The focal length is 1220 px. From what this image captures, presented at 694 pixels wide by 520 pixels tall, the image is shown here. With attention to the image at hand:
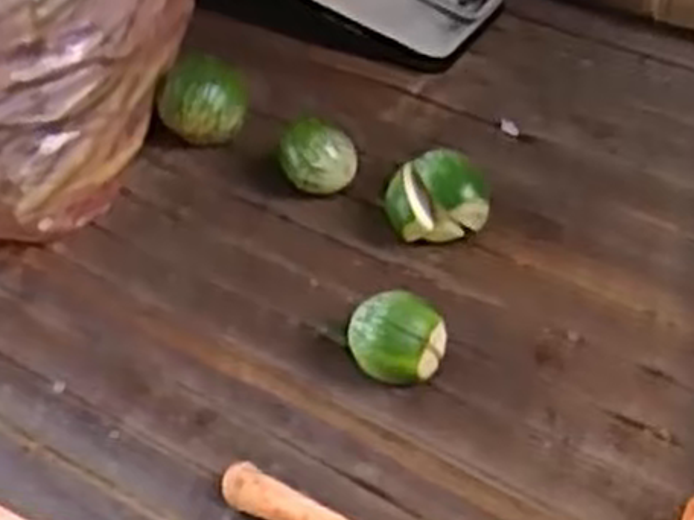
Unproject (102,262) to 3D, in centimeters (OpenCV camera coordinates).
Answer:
(-11.6, 0.1, 58.2)

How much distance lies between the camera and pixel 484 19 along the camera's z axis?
26.63 inches

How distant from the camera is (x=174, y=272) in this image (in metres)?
0.574

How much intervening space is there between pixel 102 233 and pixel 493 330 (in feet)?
0.659

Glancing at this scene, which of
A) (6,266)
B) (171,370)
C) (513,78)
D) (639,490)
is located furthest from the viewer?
(513,78)

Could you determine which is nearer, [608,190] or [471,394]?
[471,394]

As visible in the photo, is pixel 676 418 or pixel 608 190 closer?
pixel 676 418

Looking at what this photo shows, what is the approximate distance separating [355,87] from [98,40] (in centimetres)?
15.1

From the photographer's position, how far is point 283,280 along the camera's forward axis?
0.566 metres

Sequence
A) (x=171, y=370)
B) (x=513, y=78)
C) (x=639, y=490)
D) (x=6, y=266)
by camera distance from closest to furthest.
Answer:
1. (x=639, y=490)
2. (x=171, y=370)
3. (x=6, y=266)
4. (x=513, y=78)

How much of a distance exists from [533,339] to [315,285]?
10.6cm

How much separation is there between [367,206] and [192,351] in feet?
0.398

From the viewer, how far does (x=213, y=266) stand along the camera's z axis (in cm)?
57.7

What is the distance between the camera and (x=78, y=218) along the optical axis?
595mm

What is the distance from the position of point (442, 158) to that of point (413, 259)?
48 mm

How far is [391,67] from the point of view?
0.668 metres

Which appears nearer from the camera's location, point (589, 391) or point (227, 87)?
point (589, 391)

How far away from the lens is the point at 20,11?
0.539m

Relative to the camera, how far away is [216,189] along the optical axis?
61.7 cm

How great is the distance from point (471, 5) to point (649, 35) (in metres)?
0.100

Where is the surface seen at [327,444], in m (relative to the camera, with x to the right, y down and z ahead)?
(-0.008, 0.074, 0.485)

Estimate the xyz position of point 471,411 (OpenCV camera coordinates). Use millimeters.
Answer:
(51, 62, 496)

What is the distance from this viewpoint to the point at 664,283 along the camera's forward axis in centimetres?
53.7
